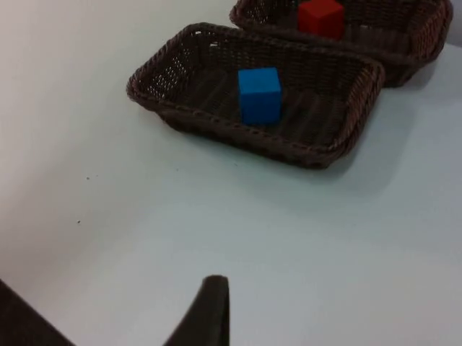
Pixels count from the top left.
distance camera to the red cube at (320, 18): 24.5 in
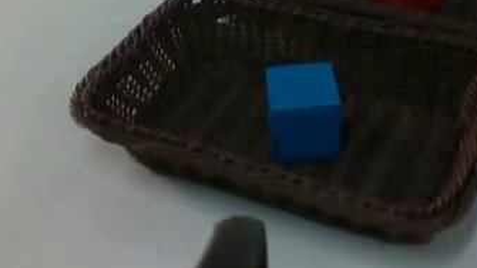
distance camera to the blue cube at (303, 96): 23.8 in
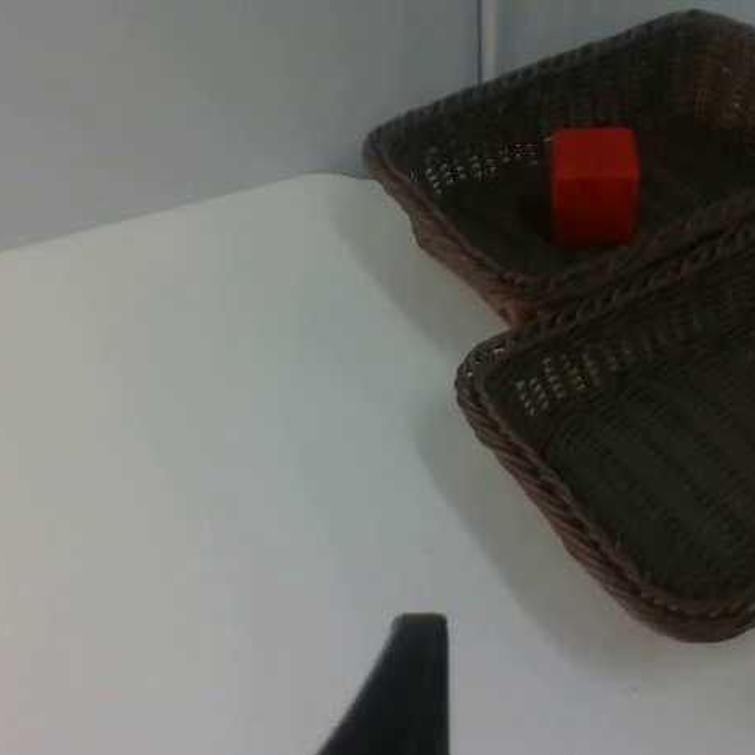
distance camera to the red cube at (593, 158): 23.4 in
